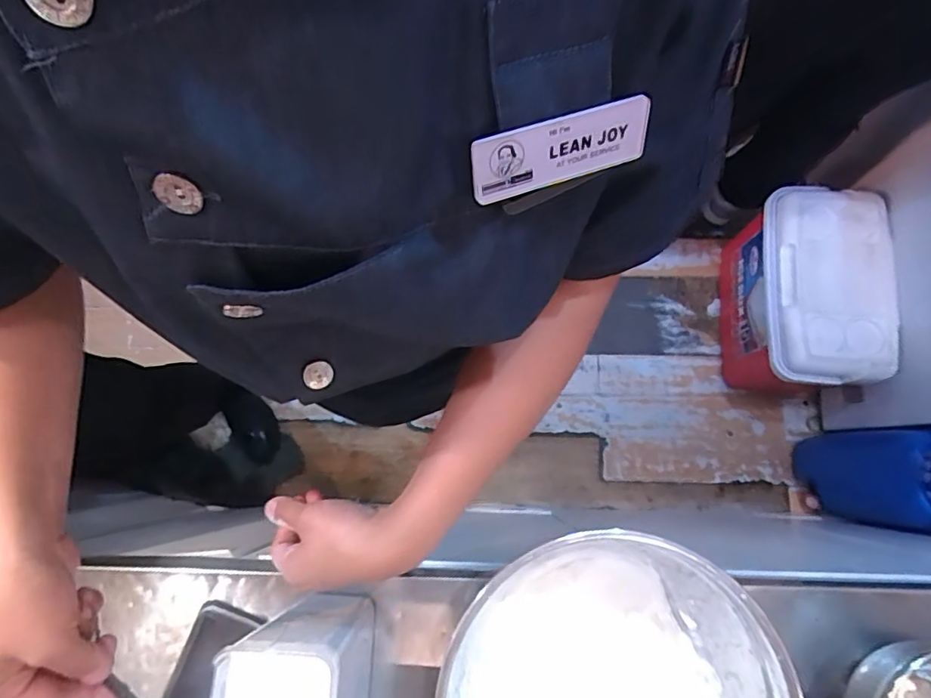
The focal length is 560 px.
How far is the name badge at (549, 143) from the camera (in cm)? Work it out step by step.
Edges: (472, 175), (647, 126)
True span ≈ 7.3 cm
Span in pixels = √((647 - 472)² + (175 - 126)²) = 182 px
Distance = focal length × true span / span in pixels = 560 × 7.3 / 182 = 22.5 cm
